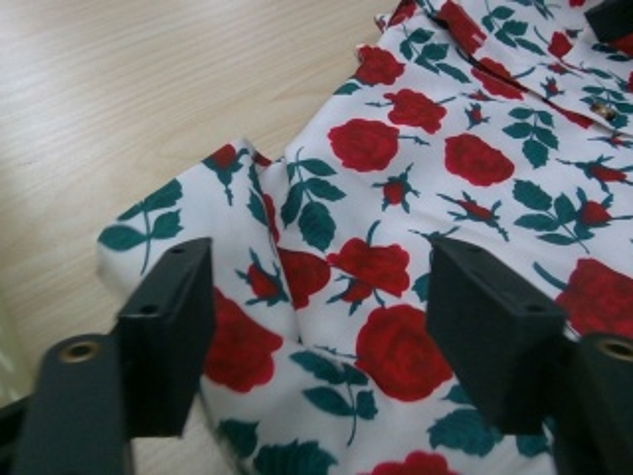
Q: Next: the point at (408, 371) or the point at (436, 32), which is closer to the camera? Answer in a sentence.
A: The point at (408, 371) and the point at (436, 32) differ in depth, and the closer of them is the point at (408, 371).
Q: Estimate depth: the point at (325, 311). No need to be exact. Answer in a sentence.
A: Seen from the camera, the point at (325, 311) lies at a depth of 16 centimetres.
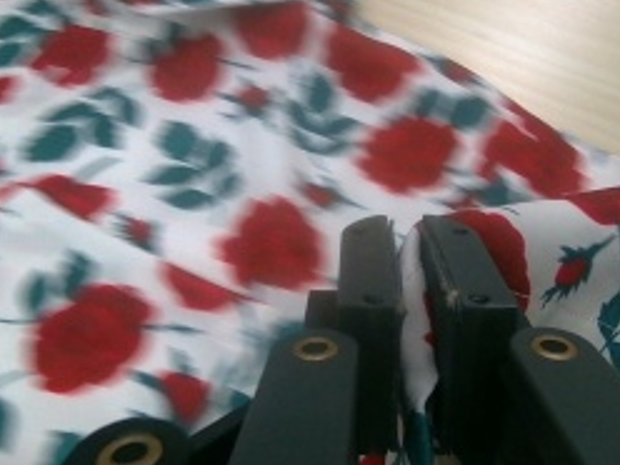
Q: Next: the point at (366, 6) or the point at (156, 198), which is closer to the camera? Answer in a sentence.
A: The point at (366, 6) and the point at (156, 198) differ in depth, and the closer of them is the point at (156, 198).
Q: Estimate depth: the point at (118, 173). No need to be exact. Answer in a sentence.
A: Seen from the camera, the point at (118, 173) lies at a depth of 19 centimetres.
